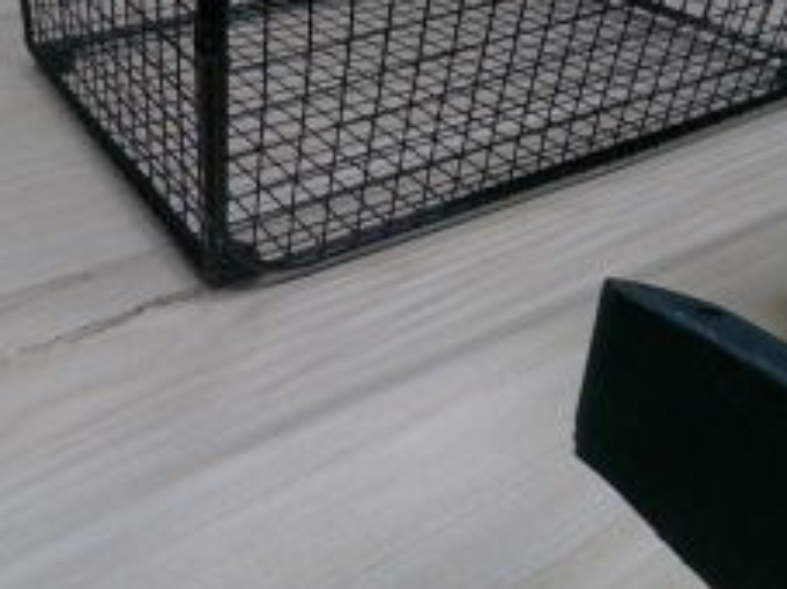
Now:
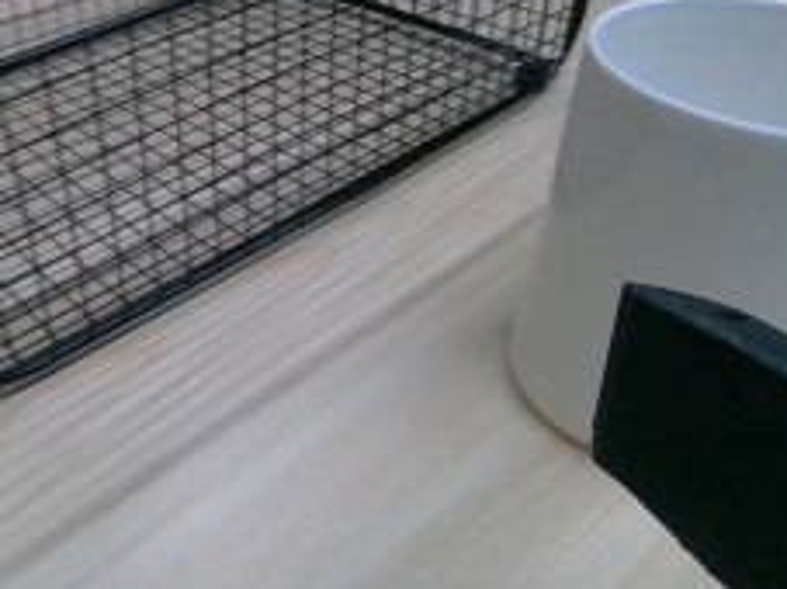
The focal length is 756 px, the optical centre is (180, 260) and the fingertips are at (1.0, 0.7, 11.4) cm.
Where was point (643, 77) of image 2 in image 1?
out of view
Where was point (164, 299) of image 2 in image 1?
[421, 224]
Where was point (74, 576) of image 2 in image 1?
[347, 443]
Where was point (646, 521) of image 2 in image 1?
out of view
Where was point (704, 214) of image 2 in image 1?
out of view
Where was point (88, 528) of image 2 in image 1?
[358, 405]
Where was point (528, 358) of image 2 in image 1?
out of view
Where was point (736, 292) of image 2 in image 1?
out of view
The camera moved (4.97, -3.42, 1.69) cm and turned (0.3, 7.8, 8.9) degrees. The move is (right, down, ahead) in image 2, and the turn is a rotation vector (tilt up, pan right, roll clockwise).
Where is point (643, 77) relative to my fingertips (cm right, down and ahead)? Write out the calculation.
Same point in image 1: out of view, so can't triangulate
Depth ≈ 19.3 cm
Right of the camera = (x - centre x) · depth / focal length = (643 - 180) · 19.3 / 756 = 11.8 cm
Down from the camera = (y - centre y) · depth / focal length = (77 - 260) · 19.3 / 756 = -4.7 cm
Offset = (right, down, depth) - fingertips = (11.8, -4.7, 19.3) - (1.0, 0.7, 11.4) = (10.8, -5.4, 7.9) cm
Is that point where the fingertips would close? no
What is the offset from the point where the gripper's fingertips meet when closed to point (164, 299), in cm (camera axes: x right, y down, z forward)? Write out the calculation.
Same point in image 1: (421, 224)
Lens distortion: small
Corrected for the turn = (421, 224) rotated by (-0.3, -7.8, -8.9) degrees = (304, 201)
Shift in x = 304 - 164 = 140 px
Pixels from centre = 304 - 180 = 124 px
Depth = (focal length · move right - pixels from centre · move ahead) / shift = (756 · 4.97 - 124 · 1.69) / 140 = (3757.32 - 209.56) / 140 = 3547.76 / 140 = 25.3 cm
Right of the camera = (x - centre x) · depth / focal length = (164 - 180) · 25.3 / 756 = -0.5 cm
Down from the camera = (y - centre y) · depth / focal length = (299 - 260) · 25.3 / 756 = 1.3 cm
Offset = (right, down, depth) - fingertips = (-0.5, 1.3, 25.3) - (1.0, 0.7, 11.4) = (-1.5, 0.6, 13.9) cm
Is that point where the fingertips would close? no
